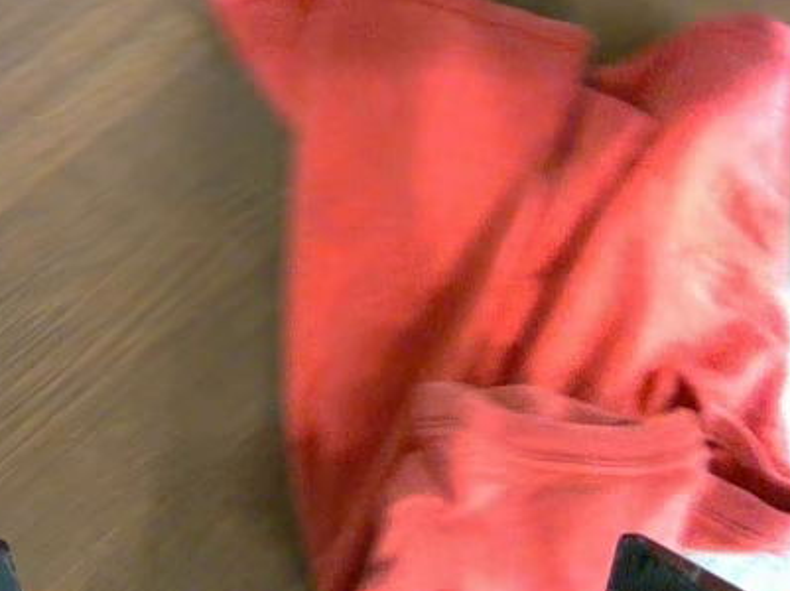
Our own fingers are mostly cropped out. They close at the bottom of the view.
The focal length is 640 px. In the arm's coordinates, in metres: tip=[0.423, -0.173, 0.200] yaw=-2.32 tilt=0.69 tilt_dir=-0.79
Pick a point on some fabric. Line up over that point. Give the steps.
Fabric: at (542, 197)
Spot straight below the gripper: (299, 522)
Offset right in the image ≈ 0.115 m
Offset up in the image ≈ 0.152 m
Image right, in the arm's axes = (cos(yaw), sin(yaw)) = (cos(-2.32), sin(-2.32)) = (-0.681, -0.732)
Image up, in the arm's axes = (-sin(yaw), cos(yaw)) = (0.732, -0.681)
Move = offset right × image right + offset up × image up = 0.115 × (-0.681, -0.732) + 0.152 × (0.732, -0.681) = (0.033, -0.188) m
Goal = tip + move = (0.423, -0.173) + (0.033, -0.188) = (0.456, -0.361) m
Distance to move = √(0.033² + (-0.188)²) = 0.191 m
Lined up before the move (within 0.02 m)? 0.191 ≥ 0.02, so no
